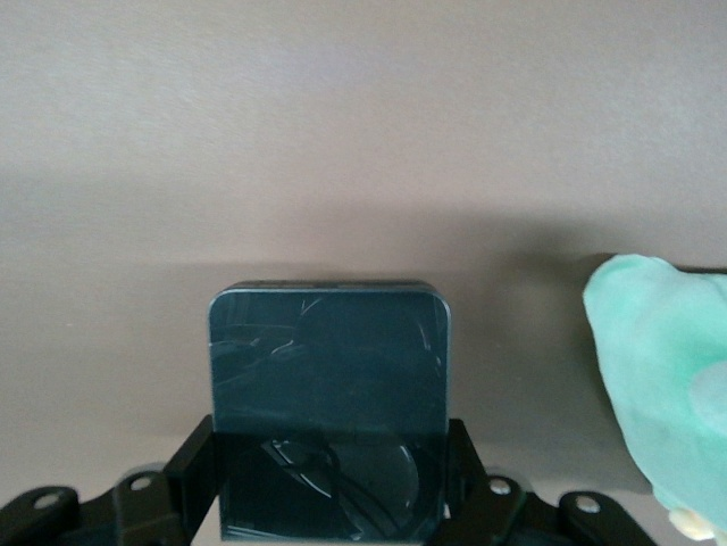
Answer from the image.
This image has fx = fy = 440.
> Give me the depth of the spot at pixel (131, 196). Tell me briefly.
Maybe 0.186m.
> Give me the depth of the black phone at (327, 388). Tell me briefly.
Maybe 0.131m.
> Give me the depth of the spot at pixel (425, 179). Tell me briefly.
Maybe 0.189m.
> Give me the depth of the spot at pixel (638, 510). Tell me briefly.
Maybe 0.234m.
> Give me the depth of the spot at pixel (272, 173). Tell me briefly.
Maybe 0.186m.
> Give me the depth of the spot at pixel (178, 181). Tell me briefly.
Maybe 0.185m.
> camera to the spot at pixel (554, 181) distance pls
Tell me briefly.
Close to 0.191m.
> Report the depth value at the spot at pixel (349, 253). Tell me briefly.
It's roughly 0.195m from the lens.
